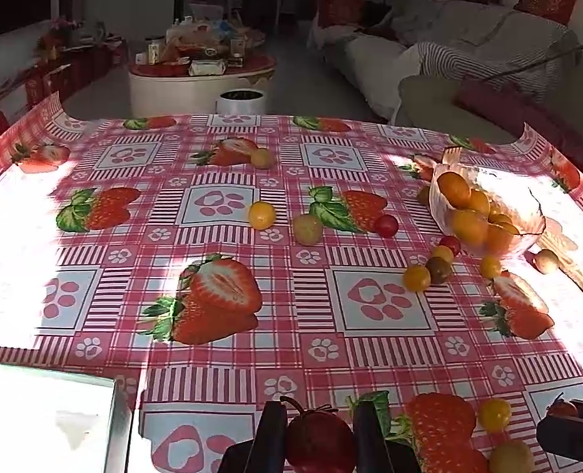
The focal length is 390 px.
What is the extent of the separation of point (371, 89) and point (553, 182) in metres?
1.572

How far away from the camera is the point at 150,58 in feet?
5.553

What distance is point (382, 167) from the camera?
464mm

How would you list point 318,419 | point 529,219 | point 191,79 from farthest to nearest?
1. point 191,79
2. point 529,219
3. point 318,419

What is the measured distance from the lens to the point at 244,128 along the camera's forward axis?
52.1cm

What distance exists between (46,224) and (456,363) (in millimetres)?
378

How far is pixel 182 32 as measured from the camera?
69.11 inches

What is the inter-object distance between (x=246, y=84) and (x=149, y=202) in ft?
4.822

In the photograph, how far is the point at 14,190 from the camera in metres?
0.361

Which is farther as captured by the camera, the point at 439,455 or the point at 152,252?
the point at 152,252

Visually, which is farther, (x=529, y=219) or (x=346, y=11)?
(x=346, y=11)

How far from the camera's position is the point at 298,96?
7.783 ft

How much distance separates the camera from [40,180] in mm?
392

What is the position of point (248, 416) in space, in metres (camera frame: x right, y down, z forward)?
(-0.025, 0.097, 0.194)

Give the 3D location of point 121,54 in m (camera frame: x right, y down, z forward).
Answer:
(-1.769, -1.990, 3.467)

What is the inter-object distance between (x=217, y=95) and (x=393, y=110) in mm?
764

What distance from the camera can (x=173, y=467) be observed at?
16.5cm
